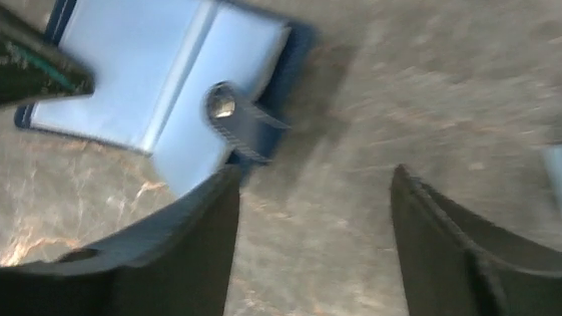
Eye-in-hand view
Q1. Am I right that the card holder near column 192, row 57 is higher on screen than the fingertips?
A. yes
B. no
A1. A.

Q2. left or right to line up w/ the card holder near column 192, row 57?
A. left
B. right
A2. A.

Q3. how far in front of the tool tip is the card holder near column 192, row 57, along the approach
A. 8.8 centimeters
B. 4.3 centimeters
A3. A.

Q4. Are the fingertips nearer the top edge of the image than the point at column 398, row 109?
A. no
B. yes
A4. A.

